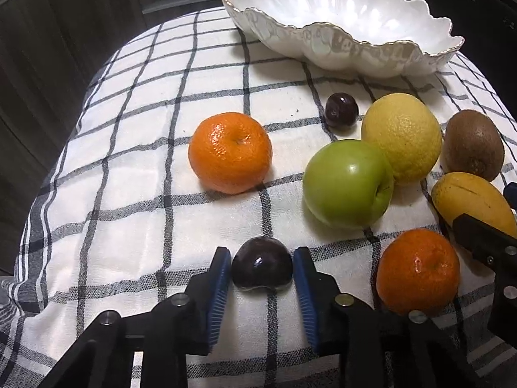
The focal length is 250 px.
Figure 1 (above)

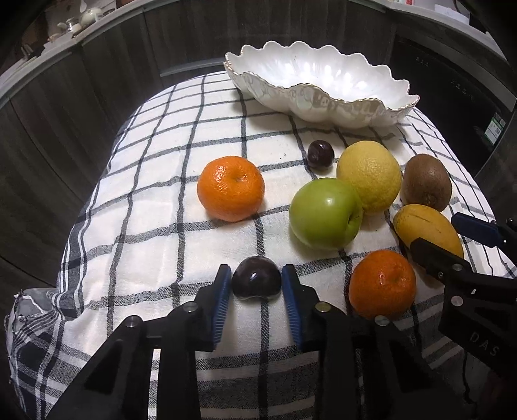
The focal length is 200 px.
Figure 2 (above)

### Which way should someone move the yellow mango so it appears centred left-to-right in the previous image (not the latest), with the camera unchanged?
Left.

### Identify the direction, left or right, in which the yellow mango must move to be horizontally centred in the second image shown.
Left.

